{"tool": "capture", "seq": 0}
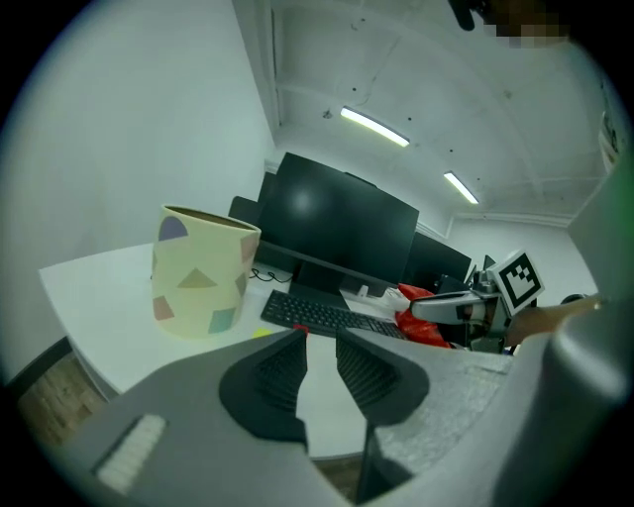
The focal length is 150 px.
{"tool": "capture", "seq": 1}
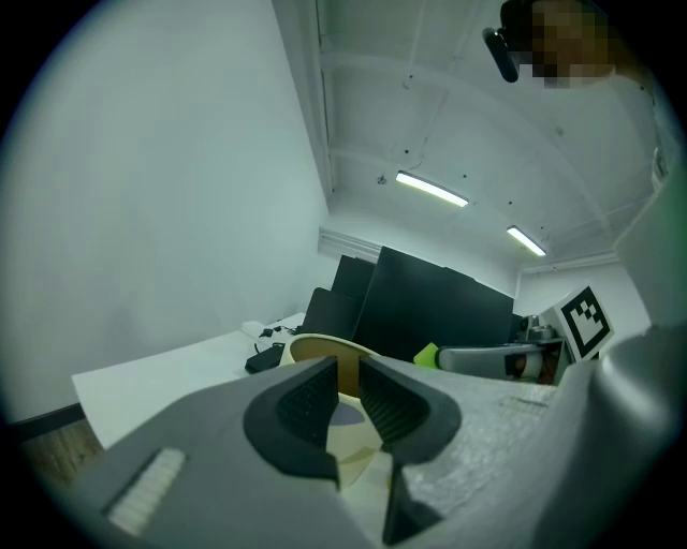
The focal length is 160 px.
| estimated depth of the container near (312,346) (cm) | 26.3 |
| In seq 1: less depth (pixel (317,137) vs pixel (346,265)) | pixel (346,265) |
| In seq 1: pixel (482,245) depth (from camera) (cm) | 307.1 |
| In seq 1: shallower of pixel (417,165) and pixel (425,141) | pixel (425,141) |
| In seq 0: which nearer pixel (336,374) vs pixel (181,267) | pixel (181,267) |
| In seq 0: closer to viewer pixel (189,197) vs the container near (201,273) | container near (201,273) |
